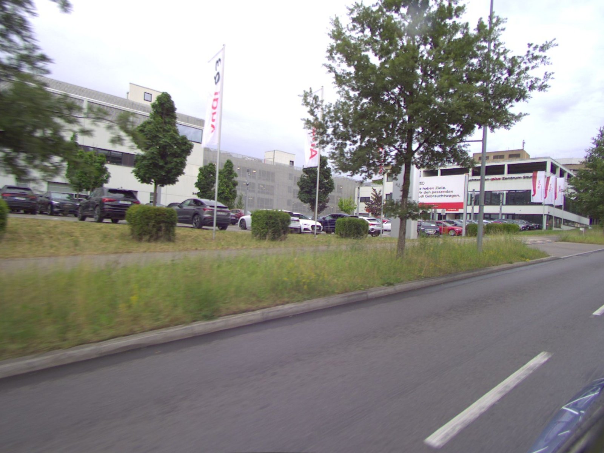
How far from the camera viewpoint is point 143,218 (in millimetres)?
12482

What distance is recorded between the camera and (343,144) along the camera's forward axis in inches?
484

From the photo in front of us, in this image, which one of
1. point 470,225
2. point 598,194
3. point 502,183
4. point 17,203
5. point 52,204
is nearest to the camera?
point 17,203

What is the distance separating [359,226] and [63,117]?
18022mm

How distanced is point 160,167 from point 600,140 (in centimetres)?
4177

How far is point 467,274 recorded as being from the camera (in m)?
11.2

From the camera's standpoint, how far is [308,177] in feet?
90.2

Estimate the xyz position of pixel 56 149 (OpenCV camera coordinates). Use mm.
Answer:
(-3896, -1175, 5650)

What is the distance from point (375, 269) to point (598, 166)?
41.4 meters

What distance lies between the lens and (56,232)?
1168 centimetres

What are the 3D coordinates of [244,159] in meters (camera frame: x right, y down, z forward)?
(-11.20, -12.50, 72.29)

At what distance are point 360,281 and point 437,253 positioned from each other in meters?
4.55

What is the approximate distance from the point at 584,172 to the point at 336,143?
38062 mm

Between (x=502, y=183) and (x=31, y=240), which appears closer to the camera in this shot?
(x=31, y=240)

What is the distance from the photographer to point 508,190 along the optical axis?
6898 centimetres

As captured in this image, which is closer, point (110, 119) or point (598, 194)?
point (110, 119)

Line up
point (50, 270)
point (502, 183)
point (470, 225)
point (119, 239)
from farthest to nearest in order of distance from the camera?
point (502, 183) > point (470, 225) > point (119, 239) > point (50, 270)

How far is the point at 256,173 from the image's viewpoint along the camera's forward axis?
74535 millimetres

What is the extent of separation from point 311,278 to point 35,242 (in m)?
8.51

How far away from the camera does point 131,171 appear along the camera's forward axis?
19104mm

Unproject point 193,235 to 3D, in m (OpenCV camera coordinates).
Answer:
(-4.52, 0.36, 15.34)

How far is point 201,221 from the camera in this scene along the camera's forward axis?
18.9 meters

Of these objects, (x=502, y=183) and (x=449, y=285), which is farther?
(x=502, y=183)
